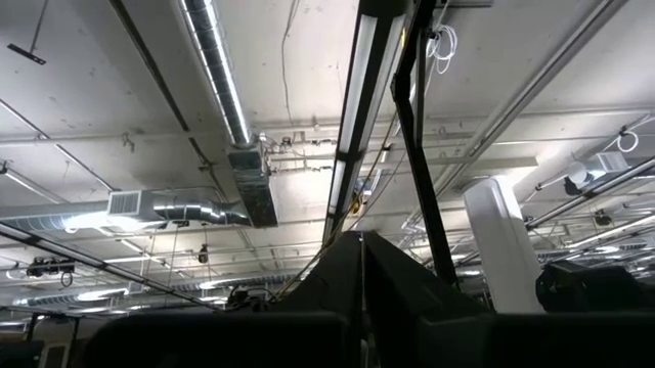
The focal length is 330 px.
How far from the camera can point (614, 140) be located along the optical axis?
109.40 inches

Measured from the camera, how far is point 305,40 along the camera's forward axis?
1665 mm

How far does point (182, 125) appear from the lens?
7.088ft

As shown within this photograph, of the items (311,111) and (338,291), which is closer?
(338,291)

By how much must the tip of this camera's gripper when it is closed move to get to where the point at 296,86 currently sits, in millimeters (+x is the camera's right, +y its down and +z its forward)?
(-209, -603, 1816)

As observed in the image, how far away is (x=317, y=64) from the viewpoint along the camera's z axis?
1.805m

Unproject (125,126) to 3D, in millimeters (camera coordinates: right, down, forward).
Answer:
(-1321, -391, 2118)

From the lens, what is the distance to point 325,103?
2070mm

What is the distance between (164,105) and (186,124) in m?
0.197

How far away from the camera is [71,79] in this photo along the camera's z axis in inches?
69.58

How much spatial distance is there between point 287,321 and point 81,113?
2513mm

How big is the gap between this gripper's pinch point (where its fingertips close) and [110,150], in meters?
2.700

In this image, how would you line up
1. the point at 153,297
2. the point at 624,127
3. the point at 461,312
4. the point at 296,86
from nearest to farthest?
1. the point at 461,312
2. the point at 296,86
3. the point at 624,127
4. the point at 153,297

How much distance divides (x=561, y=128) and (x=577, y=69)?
0.663m

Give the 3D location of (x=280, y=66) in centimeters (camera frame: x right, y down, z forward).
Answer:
(-26.9, -65.0, 179.2)

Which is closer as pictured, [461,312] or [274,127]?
[461,312]

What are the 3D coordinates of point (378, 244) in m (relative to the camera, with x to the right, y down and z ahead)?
(0.013, 0.016, 0.092)

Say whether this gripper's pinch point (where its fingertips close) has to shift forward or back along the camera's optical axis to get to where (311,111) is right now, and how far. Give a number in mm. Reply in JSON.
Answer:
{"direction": "forward", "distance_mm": 2015}

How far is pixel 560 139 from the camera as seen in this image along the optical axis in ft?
8.990

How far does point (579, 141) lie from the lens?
278.9 centimetres

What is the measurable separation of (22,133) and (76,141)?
0.283m

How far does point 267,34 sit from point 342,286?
175.6cm

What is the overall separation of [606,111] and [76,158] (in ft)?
12.804

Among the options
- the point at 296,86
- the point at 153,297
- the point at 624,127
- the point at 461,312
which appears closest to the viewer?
the point at 461,312

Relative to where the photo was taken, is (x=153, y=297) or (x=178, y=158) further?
(x=153, y=297)

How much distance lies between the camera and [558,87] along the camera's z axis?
222.3 centimetres

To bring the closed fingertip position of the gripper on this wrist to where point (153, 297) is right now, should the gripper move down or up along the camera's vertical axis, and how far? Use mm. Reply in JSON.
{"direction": "down", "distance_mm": 1418}
